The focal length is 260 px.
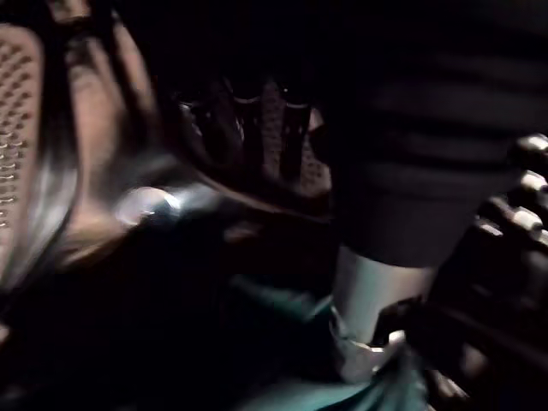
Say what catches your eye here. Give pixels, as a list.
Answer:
- curved perforated wall (16, 128)

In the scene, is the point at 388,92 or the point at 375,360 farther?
the point at 375,360

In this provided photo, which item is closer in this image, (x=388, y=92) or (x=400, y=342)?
(x=388, y=92)

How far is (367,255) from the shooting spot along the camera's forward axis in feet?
0.246

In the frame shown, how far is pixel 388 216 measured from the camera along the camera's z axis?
0.220 feet

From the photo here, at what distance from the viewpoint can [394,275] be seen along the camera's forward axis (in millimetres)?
72

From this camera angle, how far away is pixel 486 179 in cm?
6.1

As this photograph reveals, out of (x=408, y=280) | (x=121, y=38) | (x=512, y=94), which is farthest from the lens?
(x=121, y=38)

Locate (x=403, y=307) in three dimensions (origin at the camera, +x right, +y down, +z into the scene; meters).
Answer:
(0.038, 0.029, 0.079)

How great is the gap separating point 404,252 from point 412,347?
7.0cm

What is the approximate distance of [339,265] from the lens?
0.081 m

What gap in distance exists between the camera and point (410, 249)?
68 mm

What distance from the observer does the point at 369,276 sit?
7.5 centimetres

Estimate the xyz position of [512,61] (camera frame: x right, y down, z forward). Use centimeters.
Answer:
(6.1, -4.1, 6.7)

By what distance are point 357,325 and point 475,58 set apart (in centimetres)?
7.7

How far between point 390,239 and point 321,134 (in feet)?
0.130

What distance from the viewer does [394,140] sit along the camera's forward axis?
2.38 inches
